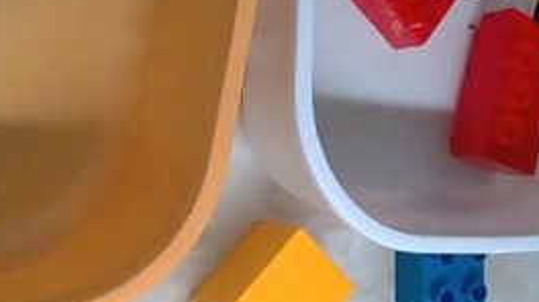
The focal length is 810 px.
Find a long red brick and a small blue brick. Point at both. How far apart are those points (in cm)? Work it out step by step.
Long red brick: pixel (507, 90), depth ≈ 33.2 cm
Small blue brick: pixel (439, 282), depth ≈ 31.3 cm
Difference across the image ≈ 8.1 cm
Depth difference = 33.2 - 31.3 = 1.9 cm
Straight-line distance = sqrt(difference across the image^2 + depth difference^2) = sqrt(8.1^2 + 1.9^2) = 8.3 cm
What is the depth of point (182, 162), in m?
0.23
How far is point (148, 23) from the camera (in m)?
0.27
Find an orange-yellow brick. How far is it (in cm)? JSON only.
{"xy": [272, 298], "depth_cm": 25.9}
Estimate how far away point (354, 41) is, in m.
0.31
